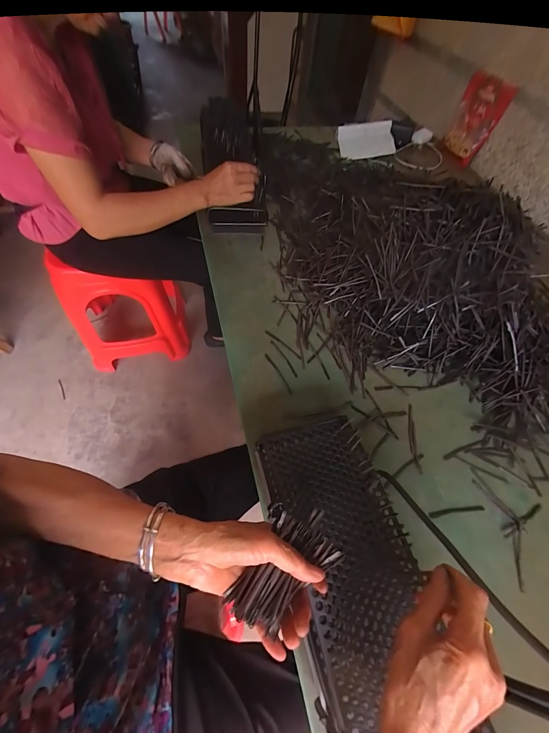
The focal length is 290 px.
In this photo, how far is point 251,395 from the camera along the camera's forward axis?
546 millimetres

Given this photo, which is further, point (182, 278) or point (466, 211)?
point (182, 278)

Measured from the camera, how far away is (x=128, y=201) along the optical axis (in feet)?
1.935

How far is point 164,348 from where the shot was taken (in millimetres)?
1195

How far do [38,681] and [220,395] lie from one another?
108.0 cm

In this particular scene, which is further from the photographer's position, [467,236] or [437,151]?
[437,151]

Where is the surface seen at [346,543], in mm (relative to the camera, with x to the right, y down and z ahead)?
(85, 209, 341)

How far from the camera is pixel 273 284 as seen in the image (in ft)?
2.321

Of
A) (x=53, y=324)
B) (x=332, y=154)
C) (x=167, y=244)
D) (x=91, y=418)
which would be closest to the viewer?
(x=167, y=244)

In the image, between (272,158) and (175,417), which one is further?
(175,417)

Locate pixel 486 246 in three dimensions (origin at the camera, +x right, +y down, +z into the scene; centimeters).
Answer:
(39.9, -22.6, 54.4)

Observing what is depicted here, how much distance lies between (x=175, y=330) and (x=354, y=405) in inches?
34.03

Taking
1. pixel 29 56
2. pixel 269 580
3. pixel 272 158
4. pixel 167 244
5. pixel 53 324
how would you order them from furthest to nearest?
pixel 53 324 → pixel 272 158 → pixel 167 244 → pixel 29 56 → pixel 269 580

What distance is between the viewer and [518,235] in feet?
1.756

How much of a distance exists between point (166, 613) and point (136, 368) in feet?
3.256

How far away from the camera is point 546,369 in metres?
0.594

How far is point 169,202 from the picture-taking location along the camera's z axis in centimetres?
59.1

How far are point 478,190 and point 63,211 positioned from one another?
0.925 m

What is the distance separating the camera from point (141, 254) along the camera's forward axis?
809mm

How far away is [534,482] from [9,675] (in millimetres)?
703

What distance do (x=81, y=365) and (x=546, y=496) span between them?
1547 mm

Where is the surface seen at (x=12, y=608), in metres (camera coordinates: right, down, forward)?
(-0.208, 0.192, 0.228)

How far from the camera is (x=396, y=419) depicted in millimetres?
540
